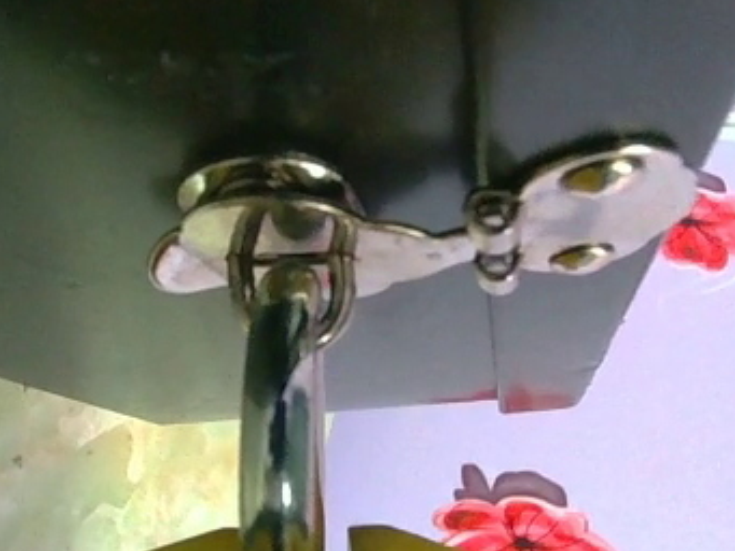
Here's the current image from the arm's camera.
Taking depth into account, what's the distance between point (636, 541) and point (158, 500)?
roughly 38.3 cm
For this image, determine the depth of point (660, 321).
roughly 64.2 cm
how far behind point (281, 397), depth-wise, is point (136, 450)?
roughly 21.6 cm
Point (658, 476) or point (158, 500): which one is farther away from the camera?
point (658, 476)
